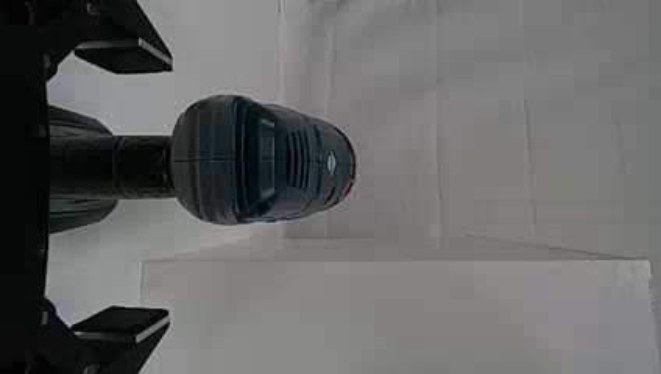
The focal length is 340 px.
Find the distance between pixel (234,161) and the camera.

0.099 m

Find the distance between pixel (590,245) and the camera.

0.823 m

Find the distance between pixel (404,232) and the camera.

0.849 m

